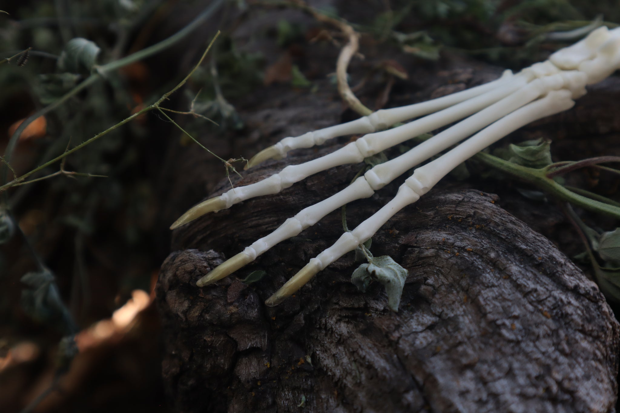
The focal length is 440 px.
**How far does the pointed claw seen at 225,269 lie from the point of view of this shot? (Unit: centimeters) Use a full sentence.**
From where the picture was taken, the pointed claw seen at 225,269 is about 13.7 centimeters away.

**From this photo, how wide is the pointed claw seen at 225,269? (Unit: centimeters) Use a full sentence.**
A gripper closing on the pointed claw seen at 225,269 needs an opening of about 0.4 centimeters.

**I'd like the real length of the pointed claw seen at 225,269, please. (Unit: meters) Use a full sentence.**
At full length, the pointed claw seen at 225,269 measures close to 0.019 meters.

